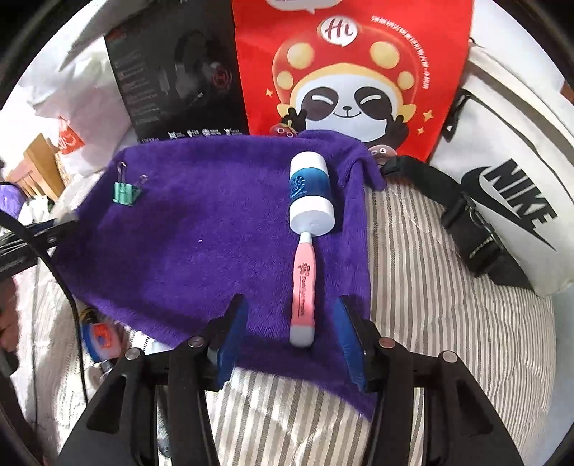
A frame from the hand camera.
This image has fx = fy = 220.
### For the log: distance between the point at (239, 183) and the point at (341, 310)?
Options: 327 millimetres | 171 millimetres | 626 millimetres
171 millimetres

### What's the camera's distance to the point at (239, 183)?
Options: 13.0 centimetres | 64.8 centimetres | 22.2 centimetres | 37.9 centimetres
22.2 centimetres

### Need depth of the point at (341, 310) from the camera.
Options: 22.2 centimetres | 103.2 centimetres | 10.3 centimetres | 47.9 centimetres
10.3 centimetres

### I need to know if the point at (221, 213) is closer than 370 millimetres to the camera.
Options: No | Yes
Yes

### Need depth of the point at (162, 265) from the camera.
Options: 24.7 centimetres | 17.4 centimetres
17.4 centimetres

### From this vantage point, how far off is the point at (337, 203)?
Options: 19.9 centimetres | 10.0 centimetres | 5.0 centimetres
19.9 centimetres

